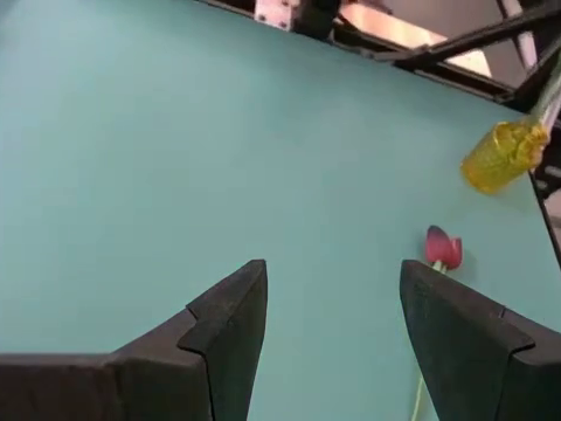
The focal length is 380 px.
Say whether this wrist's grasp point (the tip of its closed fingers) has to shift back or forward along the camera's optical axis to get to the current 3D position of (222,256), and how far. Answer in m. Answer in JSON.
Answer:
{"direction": "forward", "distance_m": 0.249}

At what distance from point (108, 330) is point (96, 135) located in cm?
19.3

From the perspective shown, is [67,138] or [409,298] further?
[67,138]

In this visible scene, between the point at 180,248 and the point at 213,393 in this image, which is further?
the point at 180,248

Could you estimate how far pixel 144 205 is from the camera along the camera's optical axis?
1.188ft

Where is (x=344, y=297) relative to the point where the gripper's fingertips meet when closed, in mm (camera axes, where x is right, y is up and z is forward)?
(46, -66, 261)

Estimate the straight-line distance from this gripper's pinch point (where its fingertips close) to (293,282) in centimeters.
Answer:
26.0

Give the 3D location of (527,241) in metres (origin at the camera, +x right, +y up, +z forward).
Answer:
(0.327, -0.041, 0.477)

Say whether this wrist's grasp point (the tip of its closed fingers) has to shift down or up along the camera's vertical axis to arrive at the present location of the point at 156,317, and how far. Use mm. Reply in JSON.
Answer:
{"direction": "down", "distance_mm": 68}

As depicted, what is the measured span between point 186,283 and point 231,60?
298 millimetres

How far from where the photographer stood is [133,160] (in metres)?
0.382

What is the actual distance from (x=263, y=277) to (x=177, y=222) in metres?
0.282

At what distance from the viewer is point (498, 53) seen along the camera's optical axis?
63.0cm

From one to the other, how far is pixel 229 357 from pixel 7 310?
0.302m

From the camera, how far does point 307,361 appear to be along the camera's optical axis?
0.330 meters

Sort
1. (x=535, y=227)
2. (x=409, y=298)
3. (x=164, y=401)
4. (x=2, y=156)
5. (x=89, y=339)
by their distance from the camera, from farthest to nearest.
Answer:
1. (x=535, y=227)
2. (x=2, y=156)
3. (x=89, y=339)
4. (x=409, y=298)
5. (x=164, y=401)

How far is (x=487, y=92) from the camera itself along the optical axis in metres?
0.600

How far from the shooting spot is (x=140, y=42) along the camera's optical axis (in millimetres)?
460

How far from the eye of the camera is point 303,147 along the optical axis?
0.449 m

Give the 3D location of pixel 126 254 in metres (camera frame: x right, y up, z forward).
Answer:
(-0.133, -0.038, 0.336)

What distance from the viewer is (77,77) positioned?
0.412 metres

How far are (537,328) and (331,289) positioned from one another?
31.1cm

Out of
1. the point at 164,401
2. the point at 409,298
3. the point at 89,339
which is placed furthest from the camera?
the point at 89,339

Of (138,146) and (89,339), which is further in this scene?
(138,146)

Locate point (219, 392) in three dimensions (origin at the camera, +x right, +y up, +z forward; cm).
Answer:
(-1.0, -3.0, 6.2)

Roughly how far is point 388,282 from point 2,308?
33.5 centimetres

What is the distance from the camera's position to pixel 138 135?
1.306 feet
